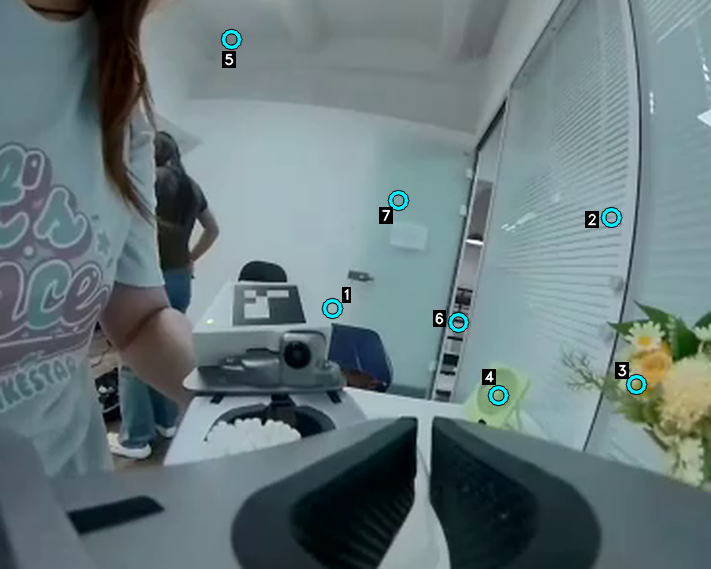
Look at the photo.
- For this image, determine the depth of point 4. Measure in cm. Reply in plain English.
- Estimated at 57 cm.
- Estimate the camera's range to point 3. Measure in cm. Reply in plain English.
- It's about 17 cm away.
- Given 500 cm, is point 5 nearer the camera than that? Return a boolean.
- True
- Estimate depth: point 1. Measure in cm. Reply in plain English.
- Around 246 cm.
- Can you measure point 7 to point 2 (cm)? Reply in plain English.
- They're about 192 cm apart.
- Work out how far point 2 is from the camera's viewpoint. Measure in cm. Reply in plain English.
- 46 cm, roughly.
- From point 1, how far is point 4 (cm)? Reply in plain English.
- The distance is about 195 cm.
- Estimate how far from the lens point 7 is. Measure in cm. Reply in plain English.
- It's 230 cm away.
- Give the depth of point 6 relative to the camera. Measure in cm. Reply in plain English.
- That's 229 cm.
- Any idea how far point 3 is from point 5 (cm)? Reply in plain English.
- Best guess: 395 cm.
